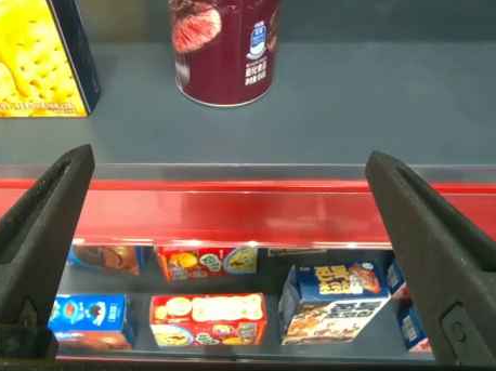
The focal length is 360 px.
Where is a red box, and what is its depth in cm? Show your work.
Pixel: (212, 318)
Endpoints: (151, 321), (265, 318)
Size in the image = √((265 − 151)² + (321 − 318)²) = 114 px
Actual size ≈ 14.8 cm
Depth = focal length × actual size / size in the image = 360 × 14.8 / 114 = 46.7 cm
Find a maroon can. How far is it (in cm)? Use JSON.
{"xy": [224, 12], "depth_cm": 18.8}
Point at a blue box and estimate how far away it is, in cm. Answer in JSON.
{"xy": [91, 323], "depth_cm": 44.6}
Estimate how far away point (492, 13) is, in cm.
29.3
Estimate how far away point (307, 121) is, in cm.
22.1
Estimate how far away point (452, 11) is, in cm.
29.6
